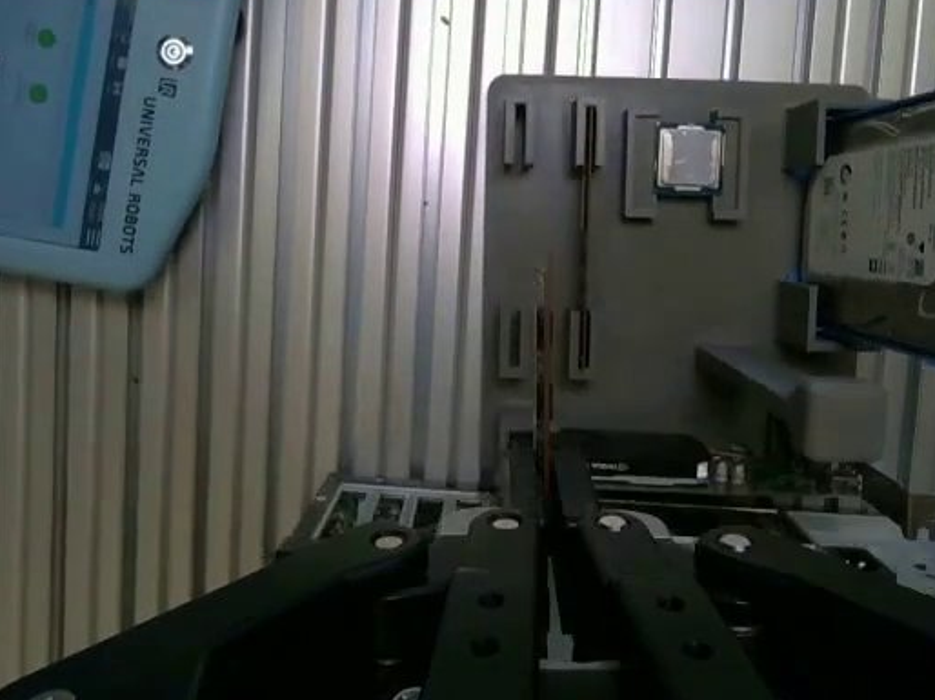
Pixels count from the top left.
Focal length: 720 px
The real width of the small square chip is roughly 35 mm.
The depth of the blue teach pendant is 354 mm.
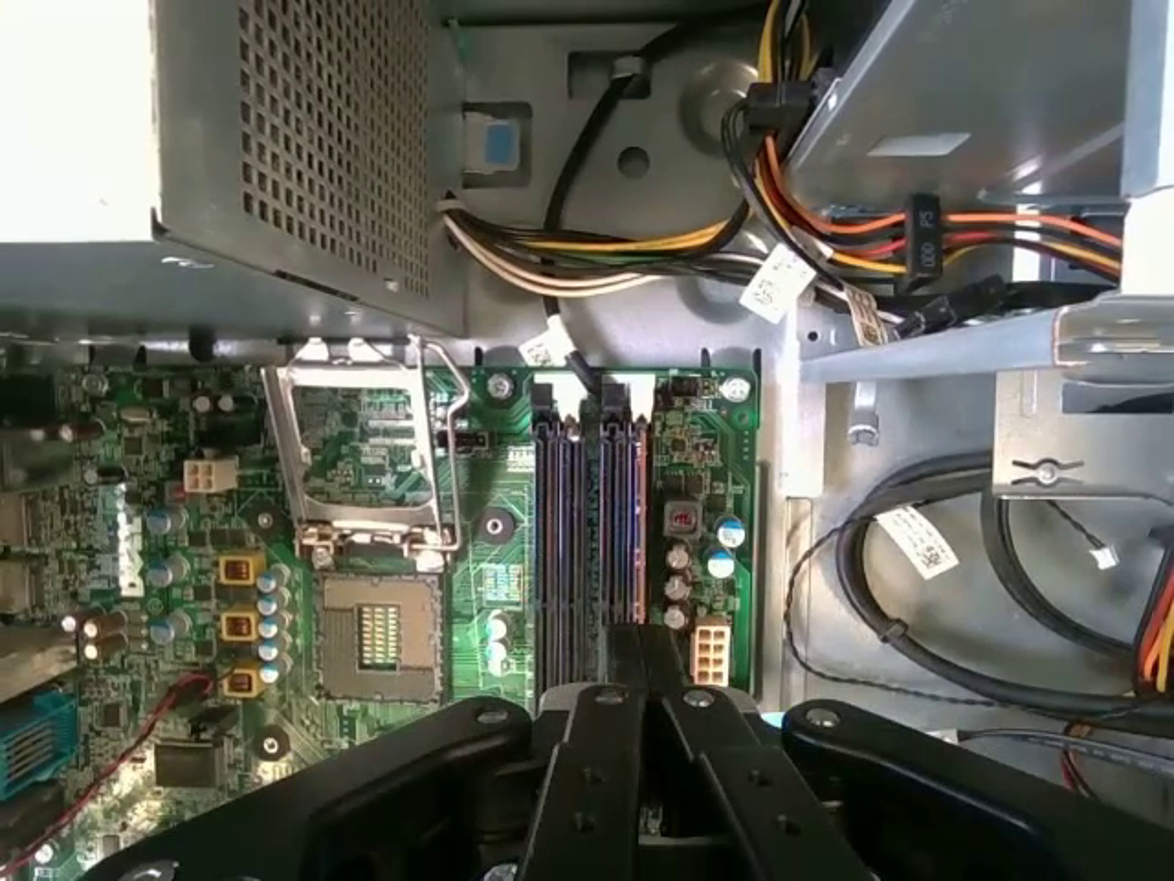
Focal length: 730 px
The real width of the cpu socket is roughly 39 mm.
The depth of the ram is 218 mm.
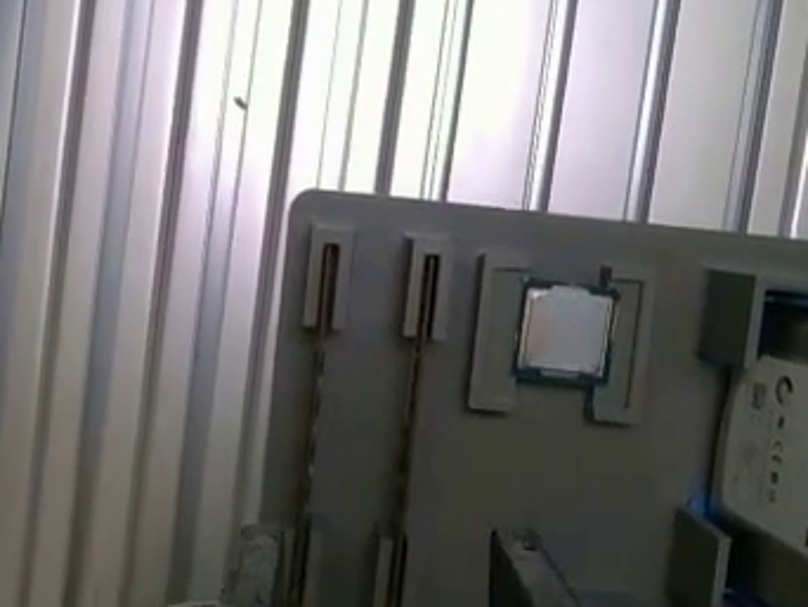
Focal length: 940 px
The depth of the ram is 356 mm.
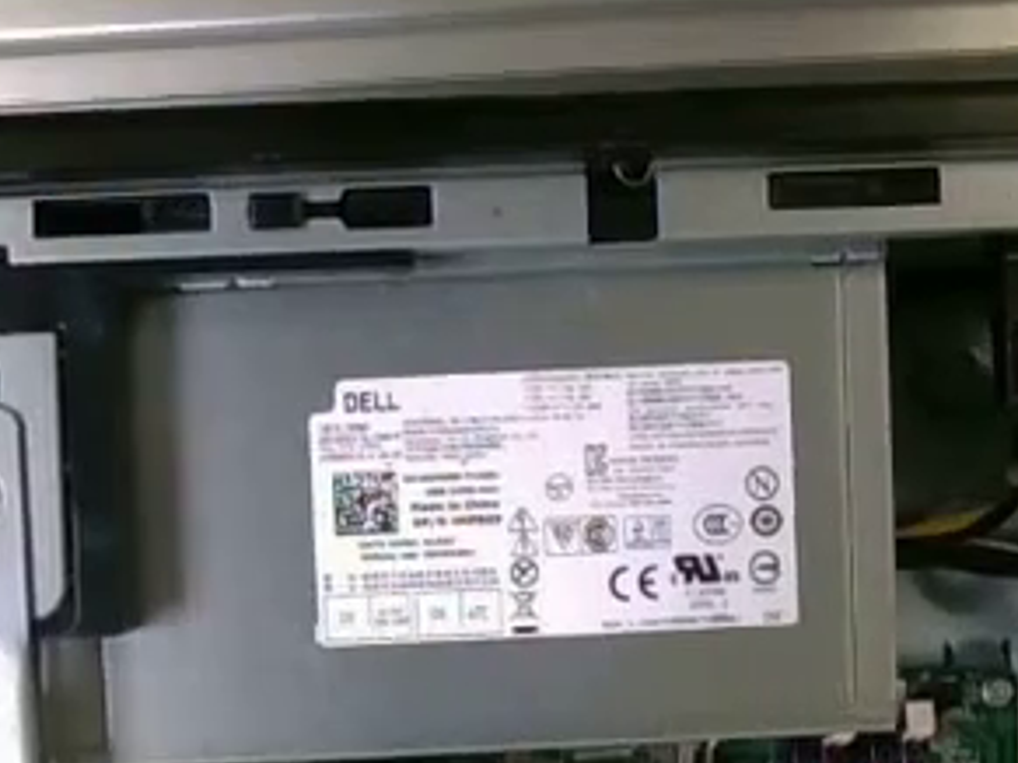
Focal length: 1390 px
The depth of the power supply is 223 mm.
